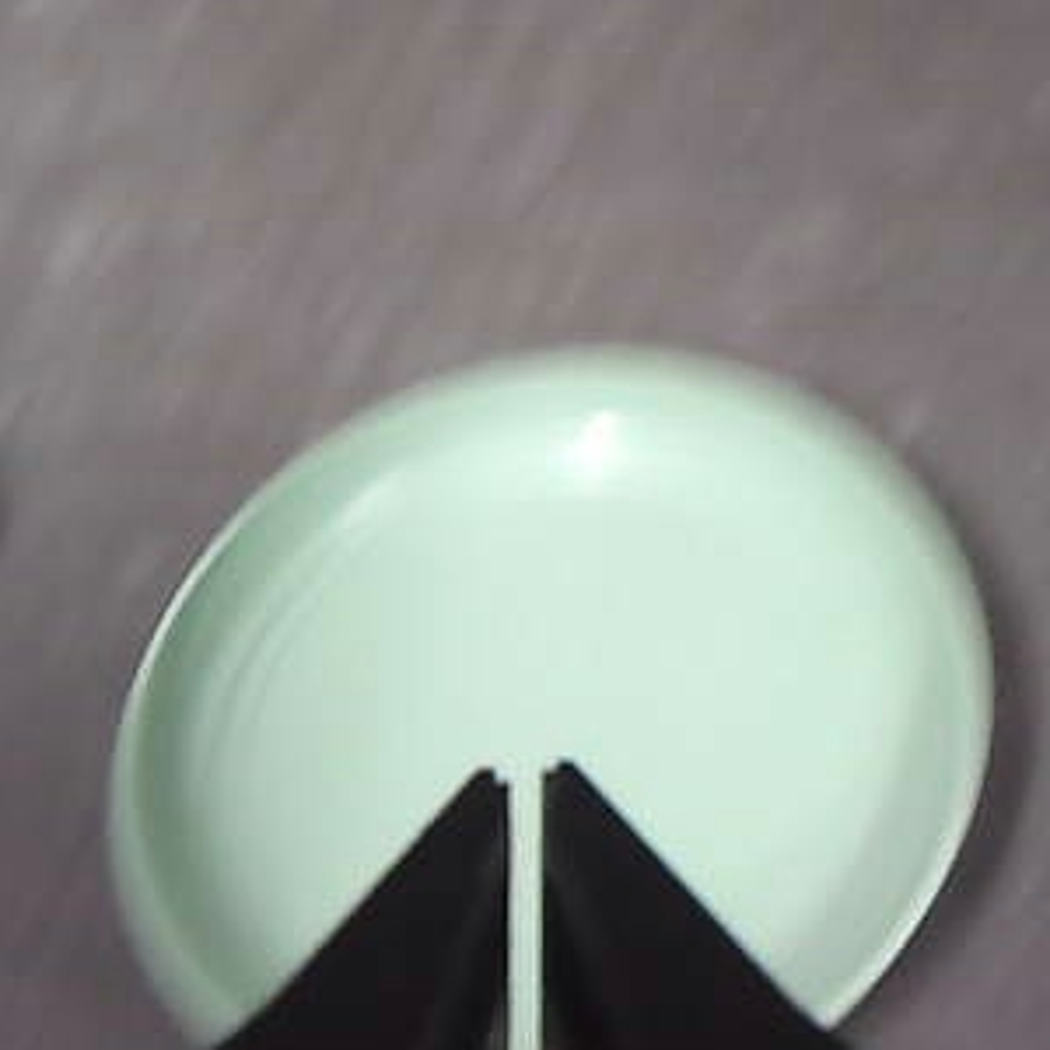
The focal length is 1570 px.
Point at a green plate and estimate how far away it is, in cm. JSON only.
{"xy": [624, 565], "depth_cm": 40.2}
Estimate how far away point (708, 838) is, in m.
0.350
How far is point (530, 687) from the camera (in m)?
0.388
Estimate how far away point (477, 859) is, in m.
0.104
